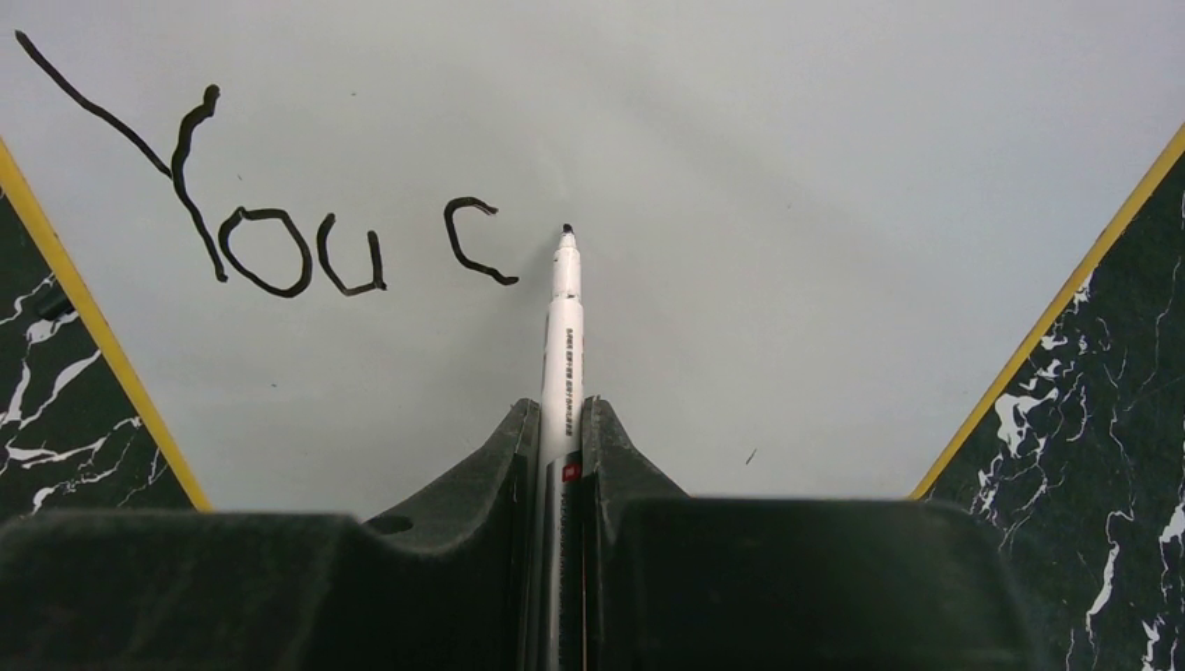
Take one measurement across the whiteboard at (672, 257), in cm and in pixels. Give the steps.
True span ~ 33.4 cm
Edge pixels: (73, 257), (1079, 257)
Span in pixels = 1079 - 73 = 1006 px
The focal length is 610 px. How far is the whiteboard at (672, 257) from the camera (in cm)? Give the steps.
Depth = focal length * true span / span in pixels = 610 * 33.4 / 1006 = 20.3 cm
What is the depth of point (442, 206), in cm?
17.9
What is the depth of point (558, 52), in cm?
15.5
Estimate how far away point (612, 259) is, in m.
0.20
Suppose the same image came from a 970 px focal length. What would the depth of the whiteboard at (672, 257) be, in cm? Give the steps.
Depth = focal length * true span / span in pixels = 970 * 33.4 / 1006 = 32.2 cm
